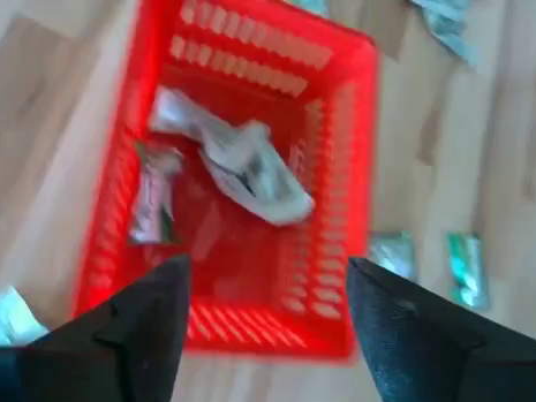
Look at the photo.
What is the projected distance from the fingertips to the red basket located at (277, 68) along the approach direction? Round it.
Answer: Approximately 12cm
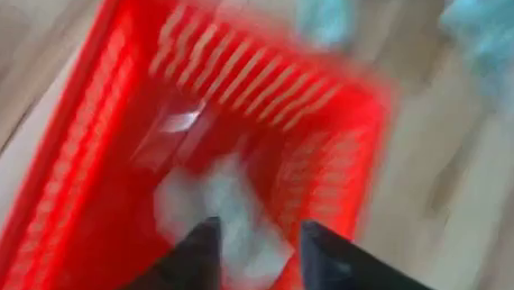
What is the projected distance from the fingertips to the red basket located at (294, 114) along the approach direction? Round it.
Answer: Approximately 8cm
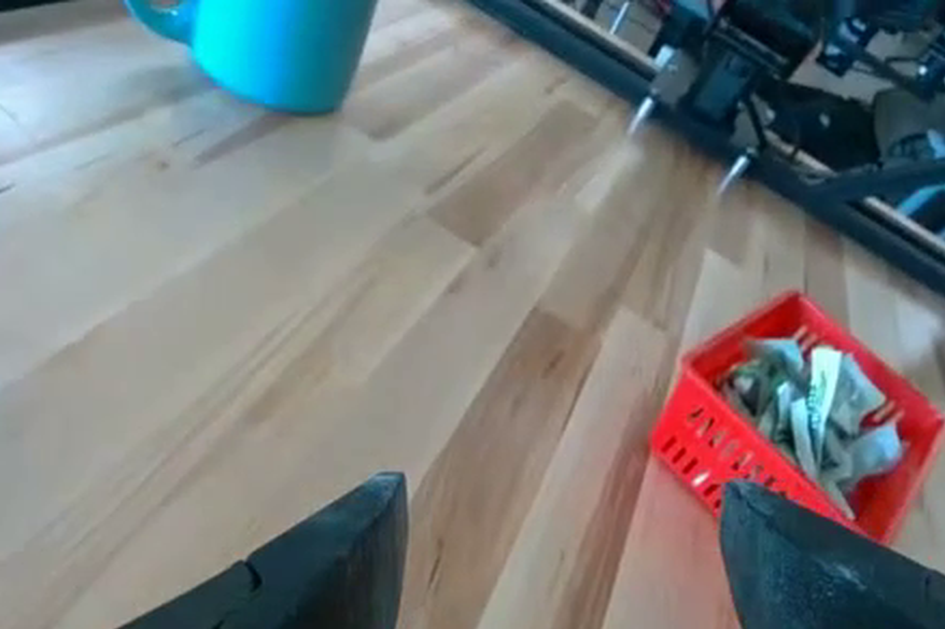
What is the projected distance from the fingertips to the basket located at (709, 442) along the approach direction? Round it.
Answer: Approximately 20cm
